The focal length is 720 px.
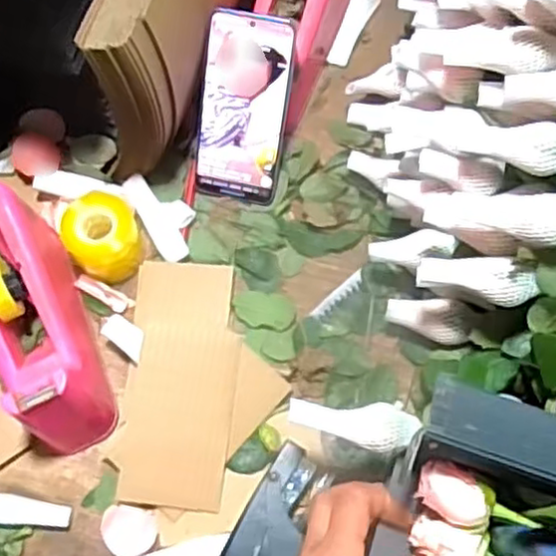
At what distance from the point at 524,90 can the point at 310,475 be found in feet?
1.031

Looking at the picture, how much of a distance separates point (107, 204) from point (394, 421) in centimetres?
28.3

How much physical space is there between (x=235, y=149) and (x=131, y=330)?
18.2 centimetres

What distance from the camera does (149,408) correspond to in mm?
572

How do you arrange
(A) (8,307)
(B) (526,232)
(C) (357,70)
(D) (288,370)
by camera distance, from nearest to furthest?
(B) (526,232)
(A) (8,307)
(D) (288,370)
(C) (357,70)

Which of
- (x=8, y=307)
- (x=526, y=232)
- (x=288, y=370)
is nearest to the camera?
(x=526, y=232)

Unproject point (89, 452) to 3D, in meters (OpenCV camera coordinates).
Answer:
(-0.150, 0.139, 0.574)

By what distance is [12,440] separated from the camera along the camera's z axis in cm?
57.5

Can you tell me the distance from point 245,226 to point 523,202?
0.261 m

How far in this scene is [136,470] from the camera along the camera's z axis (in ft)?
1.843

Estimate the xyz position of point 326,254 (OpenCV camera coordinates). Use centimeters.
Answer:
(4.3, -2.1, 63.7)

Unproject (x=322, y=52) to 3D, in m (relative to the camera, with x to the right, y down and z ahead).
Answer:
(0.043, -0.220, 0.697)

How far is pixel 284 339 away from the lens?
61.0cm

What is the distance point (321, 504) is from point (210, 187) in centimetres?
30.4

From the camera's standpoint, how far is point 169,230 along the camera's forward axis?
0.630m

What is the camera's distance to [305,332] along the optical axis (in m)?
0.596

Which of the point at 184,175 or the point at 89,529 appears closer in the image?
the point at 89,529

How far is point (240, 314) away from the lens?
615mm

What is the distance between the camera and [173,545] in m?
0.545

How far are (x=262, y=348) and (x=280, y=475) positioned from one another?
11.0 cm

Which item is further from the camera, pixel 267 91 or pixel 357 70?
pixel 357 70

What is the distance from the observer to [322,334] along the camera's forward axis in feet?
1.996

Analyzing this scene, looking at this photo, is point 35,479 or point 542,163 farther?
point 35,479
